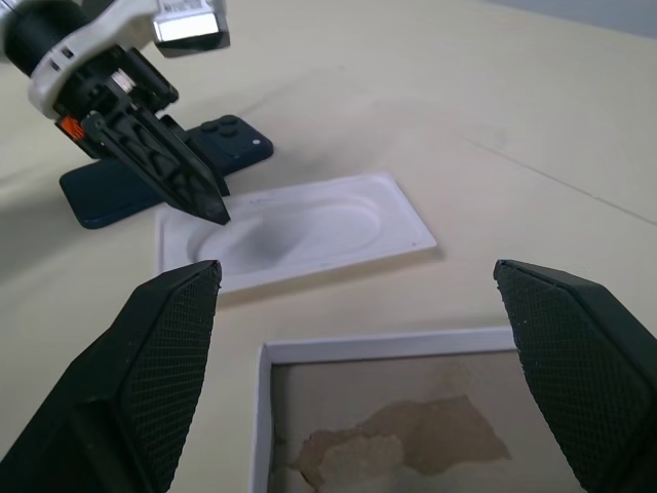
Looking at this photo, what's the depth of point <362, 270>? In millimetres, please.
Approx. 232 mm.

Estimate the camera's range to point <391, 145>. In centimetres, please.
Approx. 32.8 cm.

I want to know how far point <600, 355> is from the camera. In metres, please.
Approx. 0.064 m.

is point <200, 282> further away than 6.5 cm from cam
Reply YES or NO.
YES.

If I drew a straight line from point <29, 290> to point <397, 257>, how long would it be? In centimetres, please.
Approx. 22.2 cm.

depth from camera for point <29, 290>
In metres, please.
Approx. 0.241 m.

